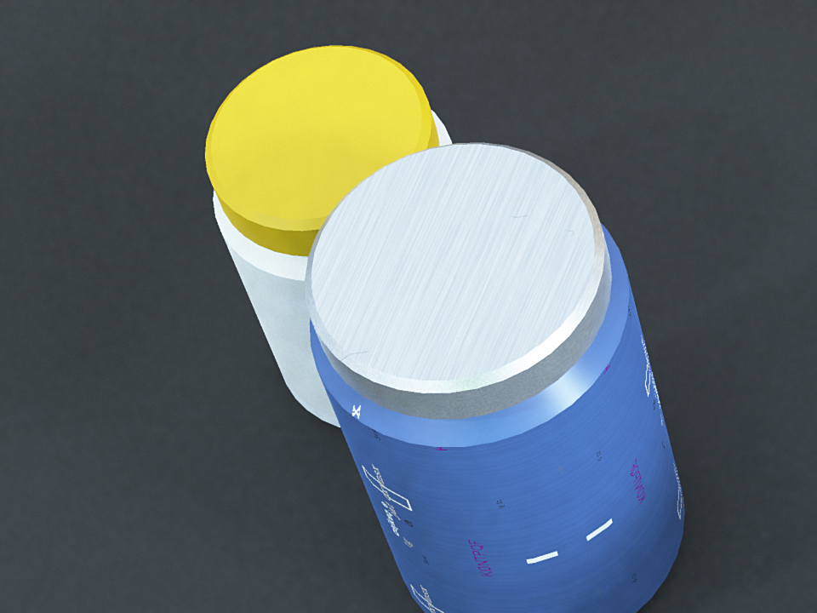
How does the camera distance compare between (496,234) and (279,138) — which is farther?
(279,138)

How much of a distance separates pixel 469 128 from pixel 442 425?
0.203 m

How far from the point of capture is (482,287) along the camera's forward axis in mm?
710

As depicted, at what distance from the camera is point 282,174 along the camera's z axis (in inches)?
30.55

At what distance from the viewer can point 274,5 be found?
0.939m

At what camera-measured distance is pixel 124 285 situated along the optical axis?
0.891 metres

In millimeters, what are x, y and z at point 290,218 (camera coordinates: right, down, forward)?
(-29, -22, 768)

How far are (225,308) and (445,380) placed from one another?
0.628 ft

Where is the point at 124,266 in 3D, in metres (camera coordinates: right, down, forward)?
(-0.081, -0.011, 0.895)

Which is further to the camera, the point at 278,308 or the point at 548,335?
the point at 278,308

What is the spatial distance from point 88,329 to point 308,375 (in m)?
0.088

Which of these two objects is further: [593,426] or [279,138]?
[279,138]

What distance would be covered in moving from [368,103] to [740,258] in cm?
12.8

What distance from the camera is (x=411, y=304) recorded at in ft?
2.334

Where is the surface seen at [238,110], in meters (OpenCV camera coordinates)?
(-0.043, -0.049, 0.791)

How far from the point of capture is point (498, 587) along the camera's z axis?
76.4 centimetres

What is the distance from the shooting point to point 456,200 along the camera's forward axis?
28.56 inches

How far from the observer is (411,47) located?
3.016 ft

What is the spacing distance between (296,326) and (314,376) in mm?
24

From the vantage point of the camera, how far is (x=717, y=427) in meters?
0.824

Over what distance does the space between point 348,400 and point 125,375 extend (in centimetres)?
16.4
